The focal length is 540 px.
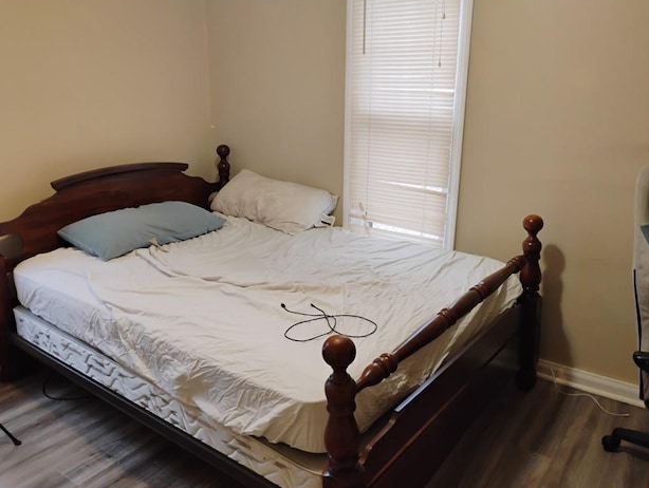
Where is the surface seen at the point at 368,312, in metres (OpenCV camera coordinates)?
(0.17, 0.26, 2.04)

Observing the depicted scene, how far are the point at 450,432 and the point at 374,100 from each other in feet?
5.90

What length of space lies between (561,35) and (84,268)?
95.2 inches

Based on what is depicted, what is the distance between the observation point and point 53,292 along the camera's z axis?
237 centimetres

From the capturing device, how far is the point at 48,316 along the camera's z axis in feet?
7.91

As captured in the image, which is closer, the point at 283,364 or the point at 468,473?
the point at 283,364

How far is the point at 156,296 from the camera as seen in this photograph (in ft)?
7.30

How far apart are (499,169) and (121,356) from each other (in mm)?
1943

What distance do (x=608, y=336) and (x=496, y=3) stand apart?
1.66m

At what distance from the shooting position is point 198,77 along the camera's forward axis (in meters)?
3.59

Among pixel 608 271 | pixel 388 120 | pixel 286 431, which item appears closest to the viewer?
pixel 286 431

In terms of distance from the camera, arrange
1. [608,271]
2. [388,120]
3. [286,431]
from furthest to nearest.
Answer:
[388,120] → [608,271] → [286,431]

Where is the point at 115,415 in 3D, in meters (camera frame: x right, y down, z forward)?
(-0.96, 0.79, 2.46)

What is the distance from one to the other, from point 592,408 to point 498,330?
28.0 inches

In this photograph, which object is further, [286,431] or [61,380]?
[61,380]

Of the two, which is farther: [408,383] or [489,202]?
[489,202]

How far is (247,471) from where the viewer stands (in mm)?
1694

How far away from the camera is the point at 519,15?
246 cm

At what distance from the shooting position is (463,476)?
6.79ft

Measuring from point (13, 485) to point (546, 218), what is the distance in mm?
2545

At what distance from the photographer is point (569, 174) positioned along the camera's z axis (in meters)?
2.50

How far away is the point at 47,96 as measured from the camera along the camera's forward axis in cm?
283

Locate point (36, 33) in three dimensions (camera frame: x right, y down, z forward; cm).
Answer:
(-147, -108, 273)
